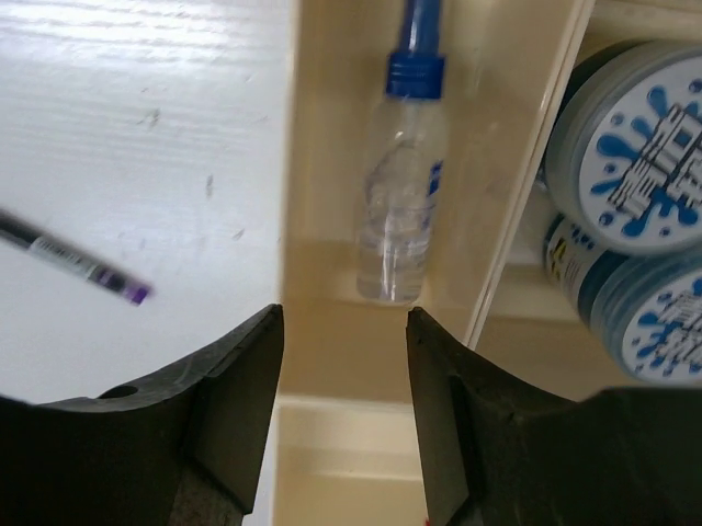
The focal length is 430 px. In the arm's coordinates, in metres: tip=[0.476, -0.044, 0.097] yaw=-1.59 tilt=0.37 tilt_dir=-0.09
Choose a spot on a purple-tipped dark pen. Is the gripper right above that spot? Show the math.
Purple-tipped dark pen: pixel (18, 232)
Spot straight below the gripper: (345, 225)
Gap right in the image ≈ -0.163 m
Gap up in the image ≈ -0.001 m
Image right, in the arm's axes = (cos(yaw), sin(yaw)) = (cos(-1.59), sin(-1.59)) = (-0.019, -1.000)
Image up, in the arm's axes = (-sin(yaw), cos(yaw)) = (1.000, -0.019)
Move = gap right × image right + gap up × image up = -0.163 × (-0.019, -1.000) + (-0.001) × (1.000, -0.019) = (0.002, 0.163) m
Goal = tip + move = (0.476, -0.044) + (0.002, 0.163) = (0.478, 0.119) m
Length of the move = √(0.002² + 0.163²) = 0.163 m
Lined up (within 0.02 m)? 0.163 ≥ 0.02, so no
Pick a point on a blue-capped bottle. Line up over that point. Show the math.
Blue-capped bottle: pixel (408, 141)
Spot straight below the gripper: (345, 225)
Gap right in the image ≈ 0.026 m
Gap up in the image ≈ 0.046 m
Image right, in the arm's axes = (cos(yaw), sin(yaw)) = (cos(-1.59), sin(-1.59)) = (-0.019, -1.000)
Image up, in the arm's axes = (-sin(yaw), cos(yaw)) = (1.000, -0.019)
Move = gap right × image right + gap up × image up = 0.026 × (-0.019, -1.000) + 0.046 × (1.000, -0.019) = (0.046, -0.027) m
Goal = tip + move = (0.476, -0.044) + (0.046, -0.027) = (0.522, -0.071) m
Length of the move = √(0.046² + (-0.027)²) = 0.053 m
Lined up before moving (within 0.02 m)? 0.053 ≥ 0.02, so no
